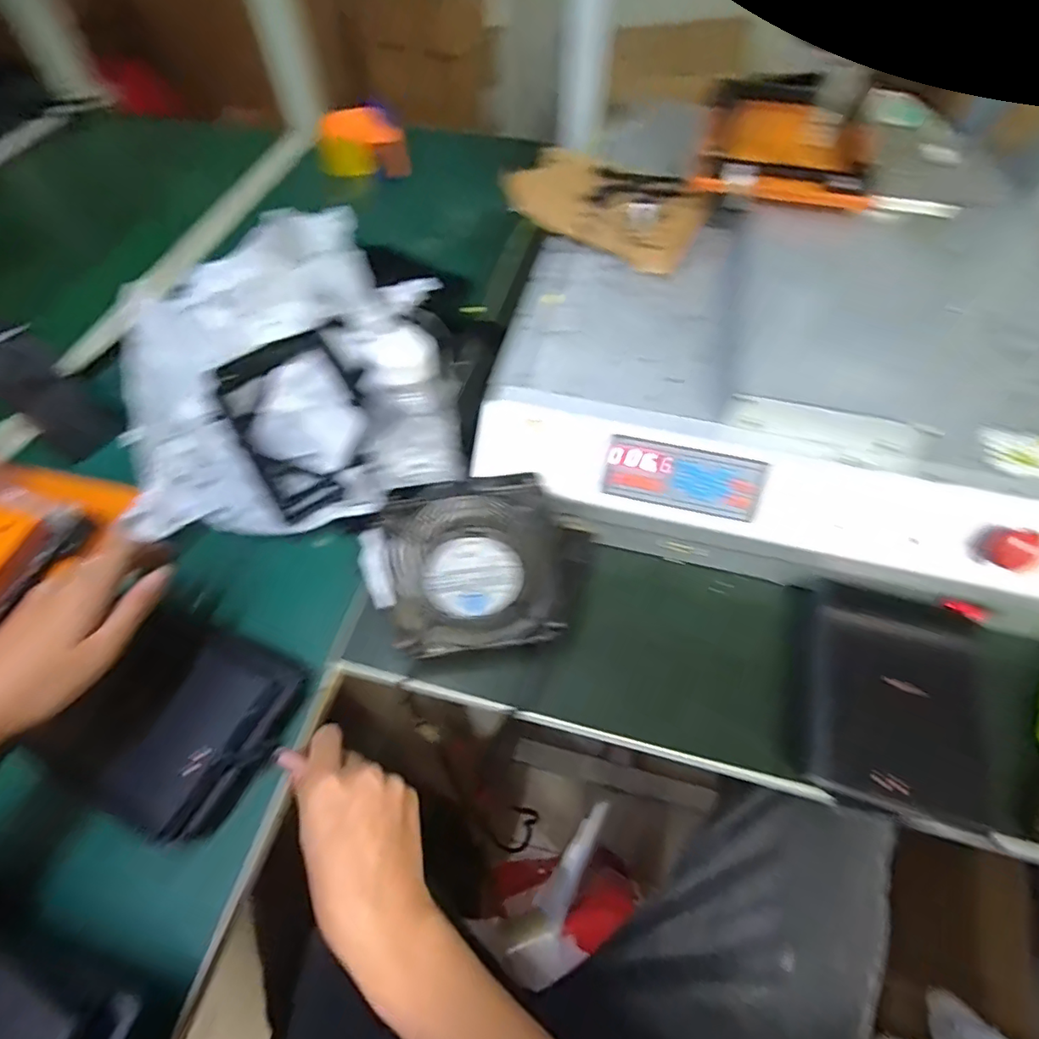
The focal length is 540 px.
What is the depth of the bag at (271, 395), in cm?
50.5
